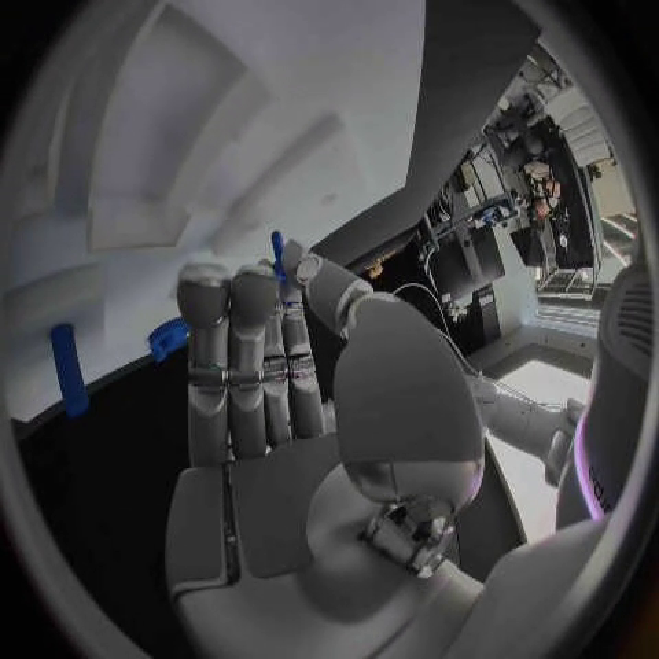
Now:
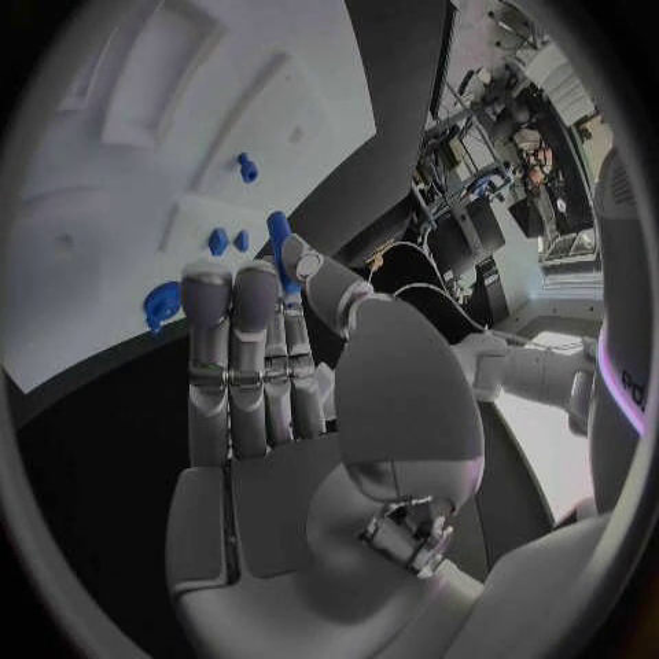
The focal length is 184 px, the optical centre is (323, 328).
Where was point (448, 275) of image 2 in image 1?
[445, 297]
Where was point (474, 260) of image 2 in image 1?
[472, 286]
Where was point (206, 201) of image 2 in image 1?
[223, 256]
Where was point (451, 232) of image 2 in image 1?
[452, 255]
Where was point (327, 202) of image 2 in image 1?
[342, 238]
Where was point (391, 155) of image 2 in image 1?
[412, 199]
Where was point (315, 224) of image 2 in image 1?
[326, 254]
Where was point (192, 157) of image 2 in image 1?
[211, 223]
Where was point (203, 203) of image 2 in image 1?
[220, 259]
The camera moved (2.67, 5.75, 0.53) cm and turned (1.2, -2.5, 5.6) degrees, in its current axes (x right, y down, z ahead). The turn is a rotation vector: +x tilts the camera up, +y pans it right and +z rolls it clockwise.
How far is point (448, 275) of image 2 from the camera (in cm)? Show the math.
Same point in image 1: (445, 297)
Lens distortion: too large to triangulate
Depth ≈ 108.8 cm
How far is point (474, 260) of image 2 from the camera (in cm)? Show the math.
Same point in image 1: (472, 286)
Lens distortion: too large to triangulate
Depth ≈ 97.6 cm
